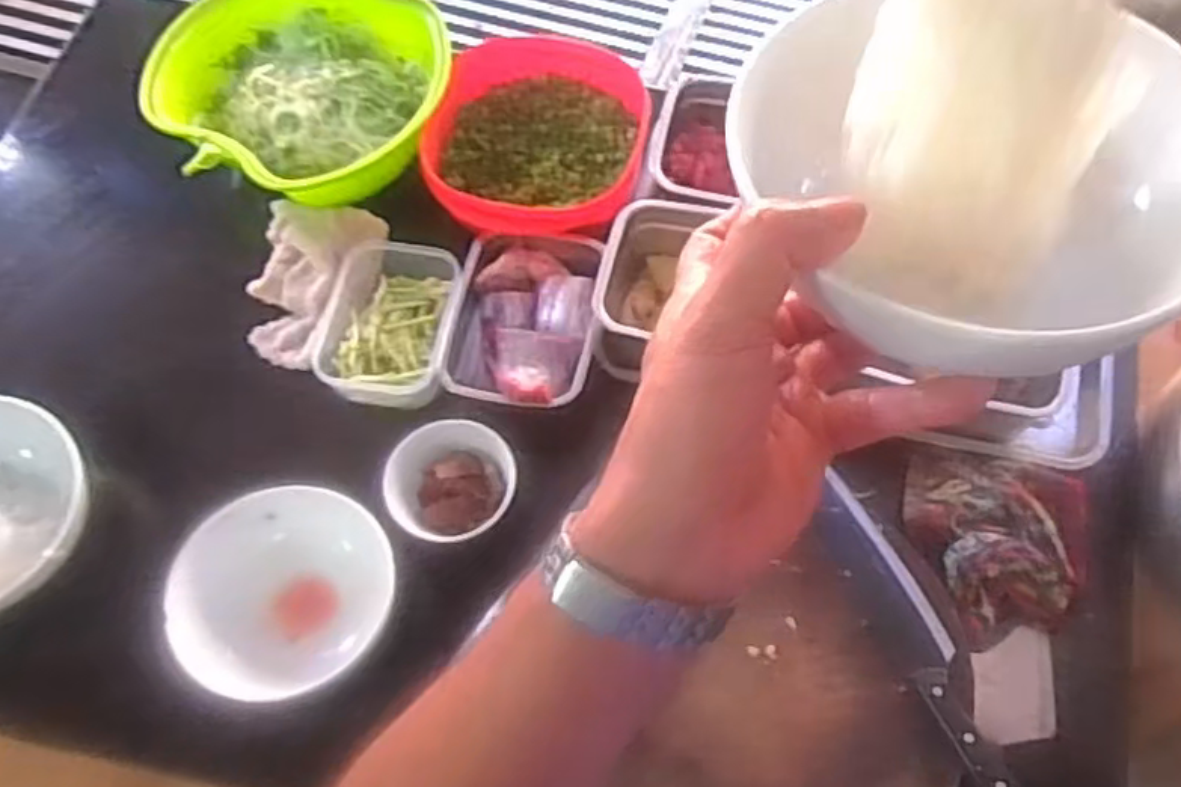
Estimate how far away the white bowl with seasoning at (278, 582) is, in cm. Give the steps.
Opposite edges: (160, 595), (396, 595)
True span ≈ 18.8 cm
Span in the image = 396 - 160 = 236 px
Focal length ≈ 920 px
Depth = focal length * true span / span in the image = 920 * 18.8 / 236 = 73.3 cm
